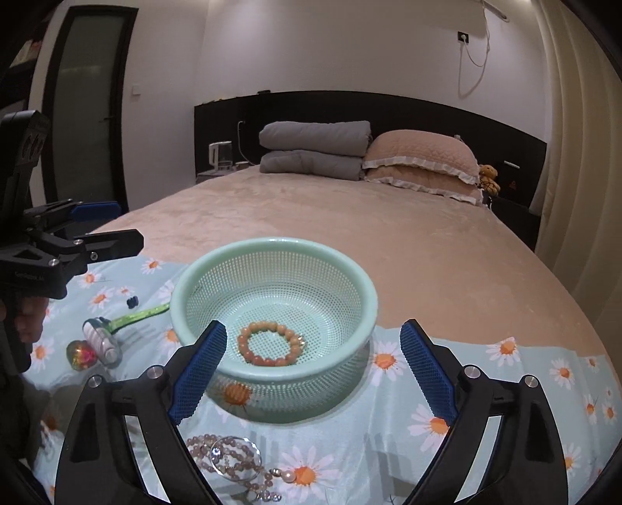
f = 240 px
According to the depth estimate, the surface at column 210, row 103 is 175 cm from the camera.
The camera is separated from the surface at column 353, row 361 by 25 cm.
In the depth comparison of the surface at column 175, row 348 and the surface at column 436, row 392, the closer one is the surface at column 436, row 392.
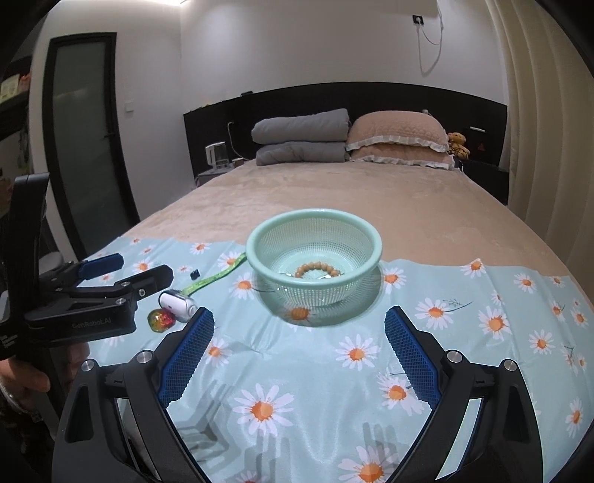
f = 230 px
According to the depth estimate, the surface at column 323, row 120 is 127 cm from the camera.
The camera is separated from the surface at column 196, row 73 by 169 cm.
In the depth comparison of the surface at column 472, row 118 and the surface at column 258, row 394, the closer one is the surface at column 258, row 394.
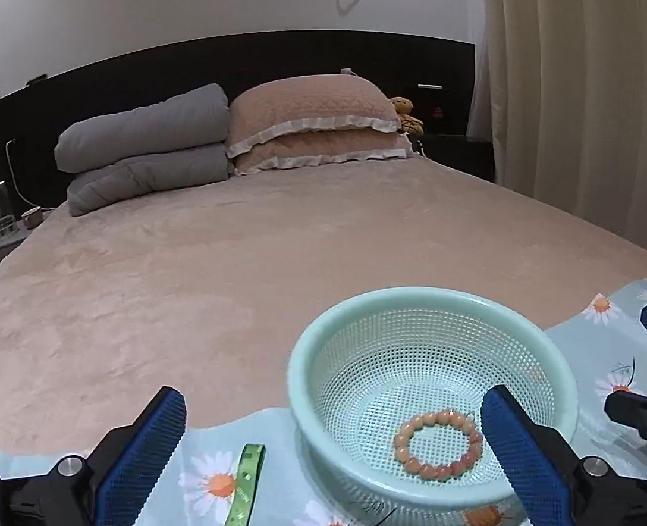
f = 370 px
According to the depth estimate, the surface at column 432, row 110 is 176 cm from the camera.
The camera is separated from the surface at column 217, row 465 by 24 cm.
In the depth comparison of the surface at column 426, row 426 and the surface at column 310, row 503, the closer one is the surface at column 310, row 503.
